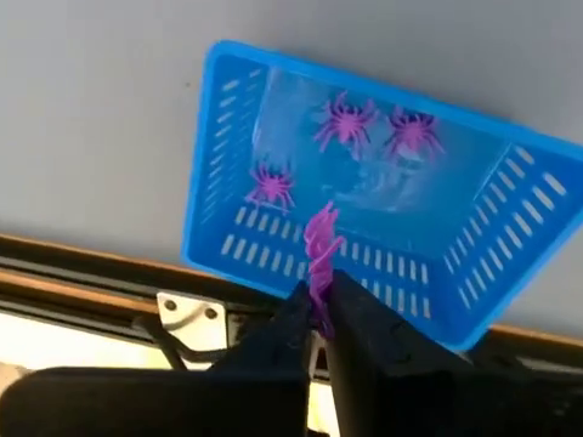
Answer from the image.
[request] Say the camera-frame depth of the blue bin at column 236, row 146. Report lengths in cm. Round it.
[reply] 20 cm
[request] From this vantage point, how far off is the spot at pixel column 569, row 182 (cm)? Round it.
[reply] 16 cm
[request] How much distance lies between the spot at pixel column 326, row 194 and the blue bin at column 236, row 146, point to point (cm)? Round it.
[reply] 6 cm
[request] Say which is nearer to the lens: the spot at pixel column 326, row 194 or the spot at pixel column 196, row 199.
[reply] The spot at pixel column 196, row 199
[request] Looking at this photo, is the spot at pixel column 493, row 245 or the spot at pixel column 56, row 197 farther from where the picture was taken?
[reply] The spot at pixel column 56, row 197
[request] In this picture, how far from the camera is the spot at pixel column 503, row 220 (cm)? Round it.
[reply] 19 cm
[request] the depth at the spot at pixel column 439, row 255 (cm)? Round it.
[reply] 24 cm
